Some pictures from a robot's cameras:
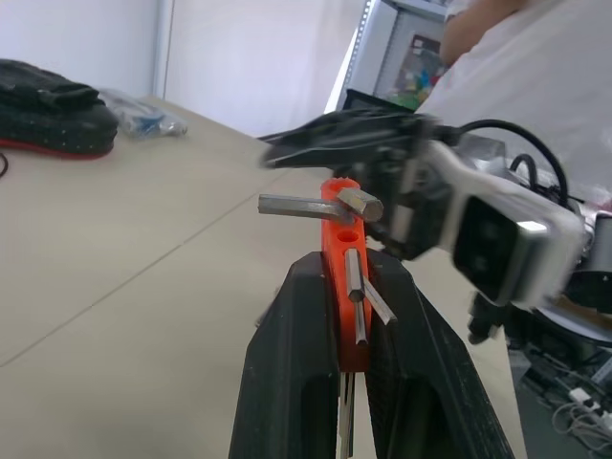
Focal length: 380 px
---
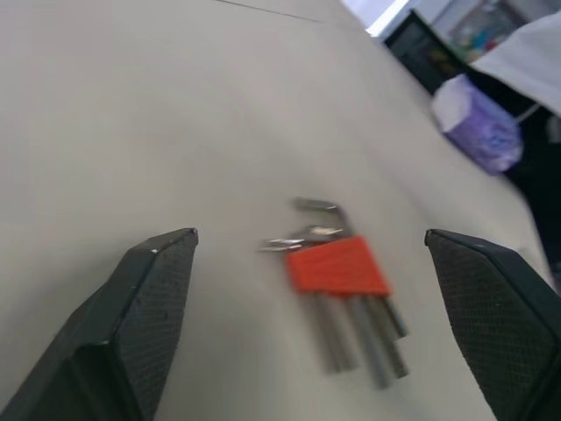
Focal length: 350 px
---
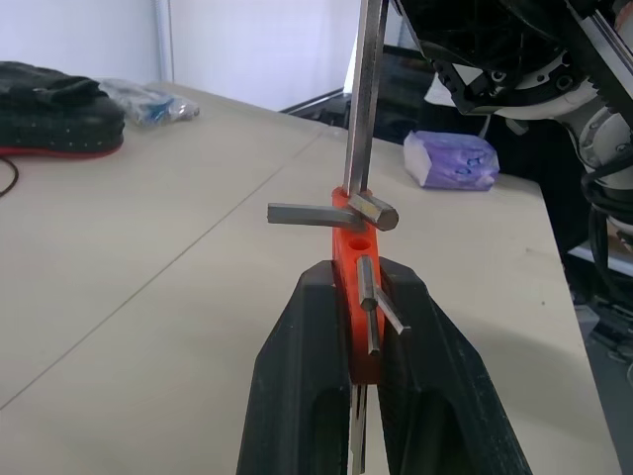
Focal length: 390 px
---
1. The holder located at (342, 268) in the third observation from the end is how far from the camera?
7.8 cm.
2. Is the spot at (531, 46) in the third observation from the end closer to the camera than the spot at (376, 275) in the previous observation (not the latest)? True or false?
False.
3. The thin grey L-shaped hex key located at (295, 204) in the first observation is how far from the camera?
9.2 cm.
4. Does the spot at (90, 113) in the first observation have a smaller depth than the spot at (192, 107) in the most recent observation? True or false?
True.
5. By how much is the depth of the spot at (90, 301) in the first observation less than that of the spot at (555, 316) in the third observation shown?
7.8 cm.
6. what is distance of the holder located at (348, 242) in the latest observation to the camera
8.6 cm.
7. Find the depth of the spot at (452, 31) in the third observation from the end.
68.8 cm.
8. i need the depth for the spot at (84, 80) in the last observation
51.8 cm.
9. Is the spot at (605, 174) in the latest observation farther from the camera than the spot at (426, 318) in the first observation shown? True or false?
True.
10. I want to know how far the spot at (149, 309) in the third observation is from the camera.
31.8 cm.
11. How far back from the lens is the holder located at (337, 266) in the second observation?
15.1 cm.
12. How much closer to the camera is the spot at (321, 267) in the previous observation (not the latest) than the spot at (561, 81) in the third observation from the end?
37.5 cm.
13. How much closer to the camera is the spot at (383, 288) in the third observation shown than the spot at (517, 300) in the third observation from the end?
8.2 cm.
